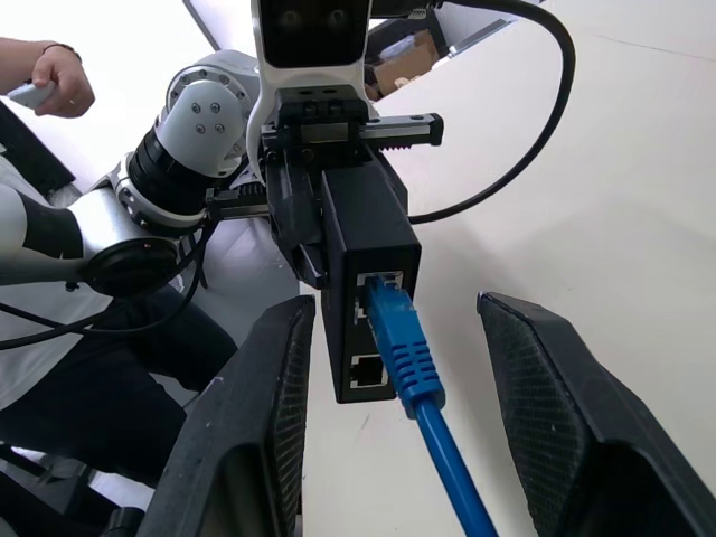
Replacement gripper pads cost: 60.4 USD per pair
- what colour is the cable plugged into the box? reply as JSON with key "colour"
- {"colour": "blue"}
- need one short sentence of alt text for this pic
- A robot arm holds a black box with a blue network cable plugged into it, seen between another gripper's fingers.
- Is the small black box at (364, 239) at a shallower depth than the surface at (356, 48)? Answer yes or no.
- Yes.
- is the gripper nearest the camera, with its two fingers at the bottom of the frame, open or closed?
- Open, fingers apart
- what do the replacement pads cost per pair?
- 60.4 USD
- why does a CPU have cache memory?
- It keeps frequently used data close to the CPU so it can be read faster than from main memory.
